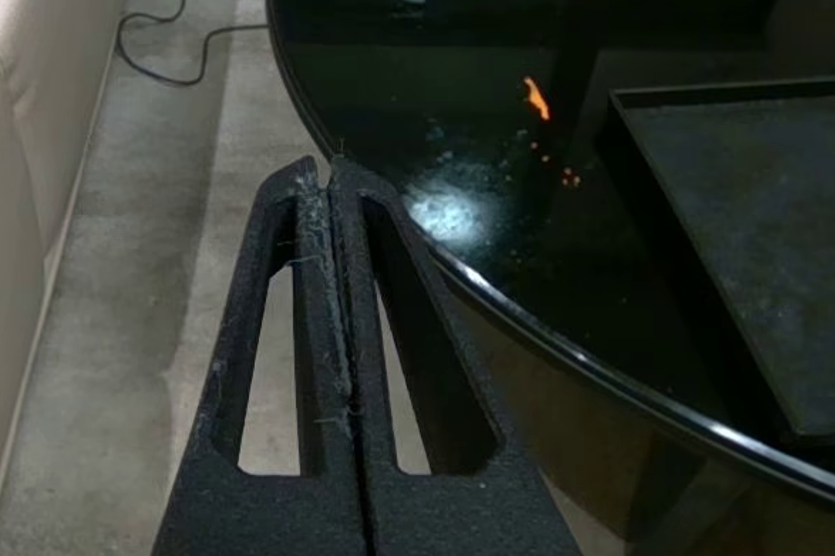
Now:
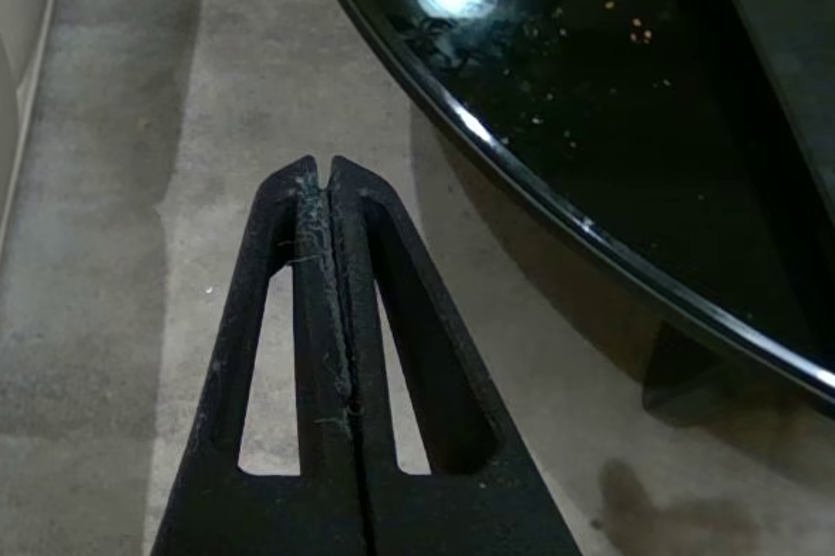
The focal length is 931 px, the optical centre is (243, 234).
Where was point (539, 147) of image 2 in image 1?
[491, 262]
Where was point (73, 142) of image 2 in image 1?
[88, 317]
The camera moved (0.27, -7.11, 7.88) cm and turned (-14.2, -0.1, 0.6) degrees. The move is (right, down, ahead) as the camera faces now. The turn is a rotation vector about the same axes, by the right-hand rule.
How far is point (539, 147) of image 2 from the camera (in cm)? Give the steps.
Match in image 1: (491, 262)
Lens distortion: small
Without the rotation = (491, 262) rotated by (14.2, 0.1, -0.6) degrees = (498, 25)
Disparity in y = 25 − 147 = -122 px
Pixels from centre = 25 − 234 = -209 px
Depth = (focal length × move down − pixels from centre × move ahead) ÷ disparity = (931 × (-7.11) − (-209) × 7.88) ÷ (-122) = (-6619.41 − (-1646.92)) ÷ (-122) = -4972.49 ÷ (-122) = 40.8 cm
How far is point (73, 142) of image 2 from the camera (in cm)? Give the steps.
Match in image 1: (88, 317)
Lens distortion: small
Without the rotation = (88, 317) rotated by (14.2, 0.1, -0.6) degrees = (88, 86)
Disparity in y = 86 − 142 = -56 px
Pixels from centre = 86 − 234 = -148 px
Depth = (focal length × move down − pixels from centre × move ahead) ÷ disparity = (931 × (-7.11) − (-148) × 7.88) ÷ (-56) = (-6619.41 − (-1166.24)) ÷ (-56) = -5453.17 ÷ (-56) = 97.4 cm
